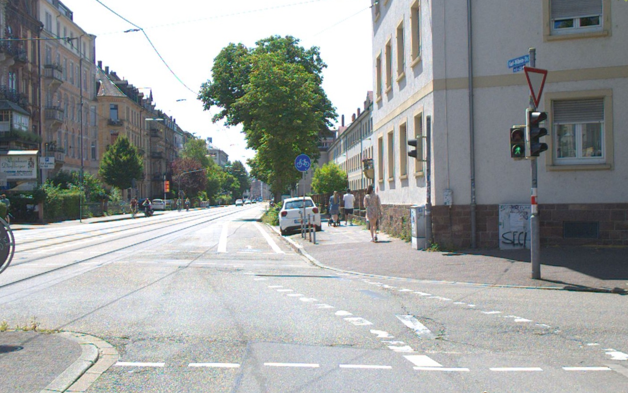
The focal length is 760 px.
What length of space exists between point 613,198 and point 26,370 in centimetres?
1518

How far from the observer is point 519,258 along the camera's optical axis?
16.9 meters

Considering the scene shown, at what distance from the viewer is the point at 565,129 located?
18.7 m

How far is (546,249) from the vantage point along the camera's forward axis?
707 inches

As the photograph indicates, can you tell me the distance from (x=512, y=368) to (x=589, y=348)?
121 cm

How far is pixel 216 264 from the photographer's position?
1782 centimetres

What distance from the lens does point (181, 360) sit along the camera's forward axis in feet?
23.8

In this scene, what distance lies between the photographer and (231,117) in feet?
203

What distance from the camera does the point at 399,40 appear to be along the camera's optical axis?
24789mm

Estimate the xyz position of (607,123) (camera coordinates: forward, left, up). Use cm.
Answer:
(1819, -694, 165)

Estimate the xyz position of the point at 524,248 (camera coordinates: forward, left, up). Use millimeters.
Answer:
(18300, -5013, -1184)

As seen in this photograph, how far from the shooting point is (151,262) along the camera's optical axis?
18.1m

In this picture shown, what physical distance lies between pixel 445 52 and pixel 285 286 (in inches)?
345

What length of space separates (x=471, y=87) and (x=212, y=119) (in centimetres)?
4396

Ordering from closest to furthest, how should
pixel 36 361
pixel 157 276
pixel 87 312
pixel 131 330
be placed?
1. pixel 36 361
2. pixel 131 330
3. pixel 87 312
4. pixel 157 276

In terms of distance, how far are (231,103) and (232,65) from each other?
3.54 meters

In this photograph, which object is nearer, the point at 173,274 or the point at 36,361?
the point at 36,361

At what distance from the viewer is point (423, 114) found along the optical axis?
20.7 metres

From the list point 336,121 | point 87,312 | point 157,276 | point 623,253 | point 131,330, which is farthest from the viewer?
point 336,121

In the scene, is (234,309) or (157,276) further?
(157,276)

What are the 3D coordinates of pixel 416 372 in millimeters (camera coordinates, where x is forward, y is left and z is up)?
(6830, -911, -1497)

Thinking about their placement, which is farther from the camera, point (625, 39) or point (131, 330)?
point (625, 39)

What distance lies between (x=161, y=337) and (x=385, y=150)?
68.5ft
